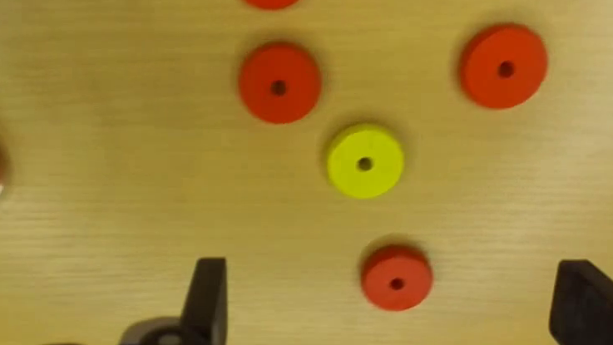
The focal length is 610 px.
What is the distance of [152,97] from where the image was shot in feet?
0.947

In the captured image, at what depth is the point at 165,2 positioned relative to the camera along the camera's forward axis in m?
0.269

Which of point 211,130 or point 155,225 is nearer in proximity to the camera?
point 211,130

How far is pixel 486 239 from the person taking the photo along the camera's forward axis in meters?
0.323

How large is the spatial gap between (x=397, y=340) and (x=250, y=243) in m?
0.105

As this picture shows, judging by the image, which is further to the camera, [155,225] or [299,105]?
[155,225]

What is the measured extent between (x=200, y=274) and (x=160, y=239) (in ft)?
0.618

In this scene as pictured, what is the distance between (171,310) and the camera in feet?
1.131

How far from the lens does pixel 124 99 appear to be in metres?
0.289

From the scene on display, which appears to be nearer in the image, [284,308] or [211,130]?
[211,130]

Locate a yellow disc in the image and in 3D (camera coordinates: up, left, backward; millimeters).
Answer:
(353,177), at (-3, -23, -295)

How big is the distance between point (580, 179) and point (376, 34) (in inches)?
4.98

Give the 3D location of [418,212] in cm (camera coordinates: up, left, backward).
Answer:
(-2.1, -5.7, -31.6)

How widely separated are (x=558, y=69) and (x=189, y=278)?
0.214 metres

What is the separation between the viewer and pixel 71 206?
314 millimetres

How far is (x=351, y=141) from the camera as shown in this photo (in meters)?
0.287

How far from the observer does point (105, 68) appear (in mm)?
282

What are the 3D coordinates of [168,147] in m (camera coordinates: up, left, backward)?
(0.012, 0.069, -0.300)
